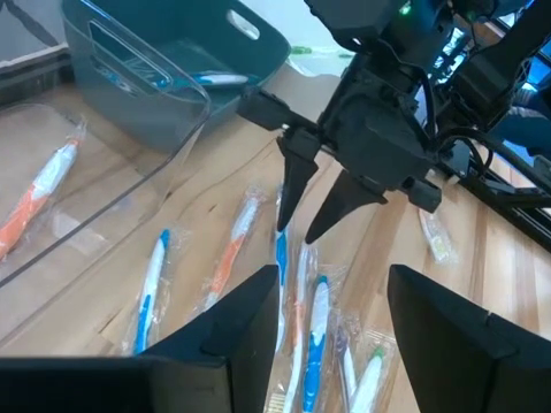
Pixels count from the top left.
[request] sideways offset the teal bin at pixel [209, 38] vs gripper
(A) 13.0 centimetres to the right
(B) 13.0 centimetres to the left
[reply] (B)
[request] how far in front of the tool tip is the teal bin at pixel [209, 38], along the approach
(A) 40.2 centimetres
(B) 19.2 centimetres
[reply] (A)
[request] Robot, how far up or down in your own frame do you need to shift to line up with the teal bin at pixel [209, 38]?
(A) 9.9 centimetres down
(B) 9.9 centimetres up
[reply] (B)
